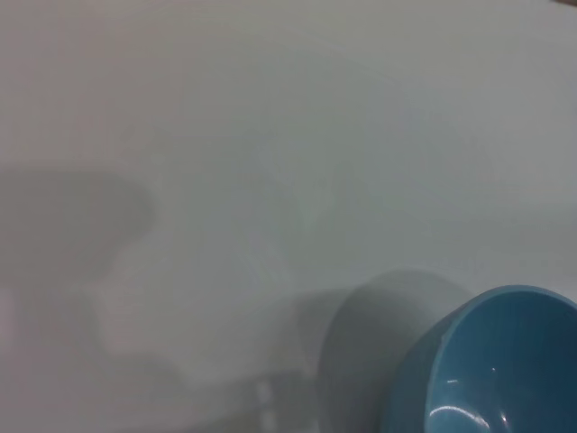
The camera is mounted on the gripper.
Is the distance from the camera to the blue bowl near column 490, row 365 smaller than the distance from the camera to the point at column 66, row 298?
No
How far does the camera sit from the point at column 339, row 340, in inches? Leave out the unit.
11.0
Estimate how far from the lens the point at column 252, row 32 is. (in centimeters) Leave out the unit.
33.0
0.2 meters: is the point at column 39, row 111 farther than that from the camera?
Yes
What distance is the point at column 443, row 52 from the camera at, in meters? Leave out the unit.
0.406
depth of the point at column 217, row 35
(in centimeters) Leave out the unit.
31.7
